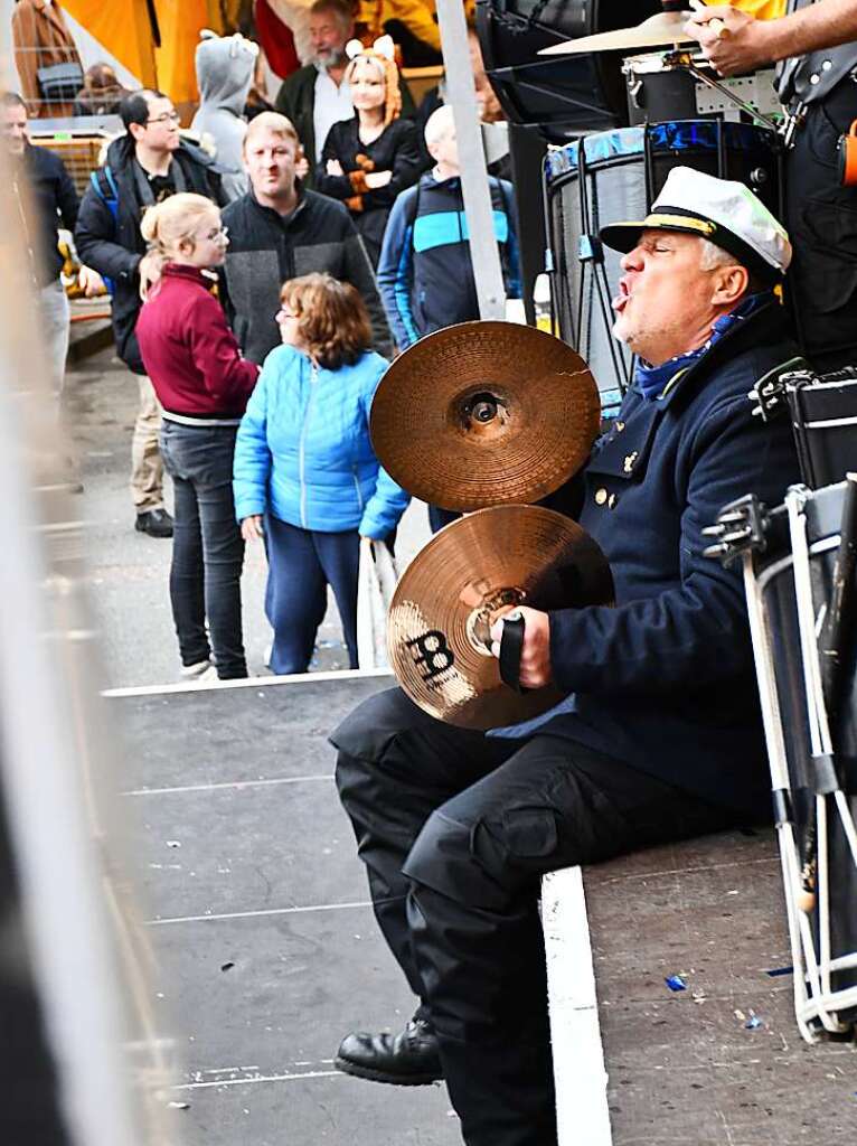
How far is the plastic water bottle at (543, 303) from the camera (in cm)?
574.8
